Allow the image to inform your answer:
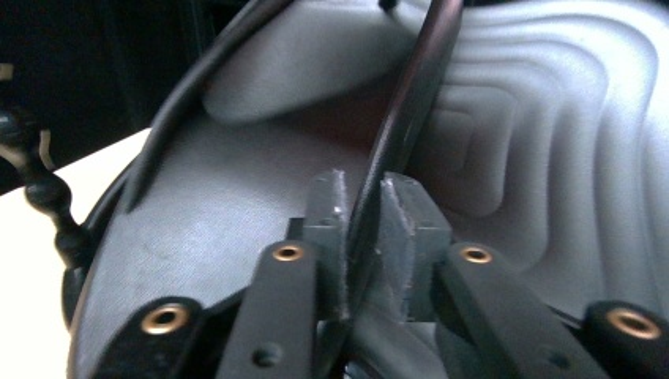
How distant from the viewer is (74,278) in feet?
0.503

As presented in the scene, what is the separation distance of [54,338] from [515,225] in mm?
309

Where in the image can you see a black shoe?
[237, 237]

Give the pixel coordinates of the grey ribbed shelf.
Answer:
[568,142]

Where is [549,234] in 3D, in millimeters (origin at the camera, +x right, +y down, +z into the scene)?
(91, 19, 144)

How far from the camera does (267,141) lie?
0.553ft

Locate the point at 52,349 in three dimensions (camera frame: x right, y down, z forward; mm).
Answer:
(-196, 112, 238)

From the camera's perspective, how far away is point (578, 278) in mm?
134

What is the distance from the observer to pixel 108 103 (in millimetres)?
1220

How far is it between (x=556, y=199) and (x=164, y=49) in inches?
58.76

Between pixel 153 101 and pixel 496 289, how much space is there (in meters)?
1.527

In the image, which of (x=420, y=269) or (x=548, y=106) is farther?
(x=548, y=106)

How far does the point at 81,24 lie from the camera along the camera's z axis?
43.01 inches

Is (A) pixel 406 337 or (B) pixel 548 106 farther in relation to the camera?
(B) pixel 548 106

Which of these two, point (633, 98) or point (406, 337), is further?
point (633, 98)

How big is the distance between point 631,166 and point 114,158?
52.3 centimetres

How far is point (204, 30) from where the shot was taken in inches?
54.37

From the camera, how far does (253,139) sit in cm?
16.9

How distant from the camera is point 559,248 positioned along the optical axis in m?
0.141
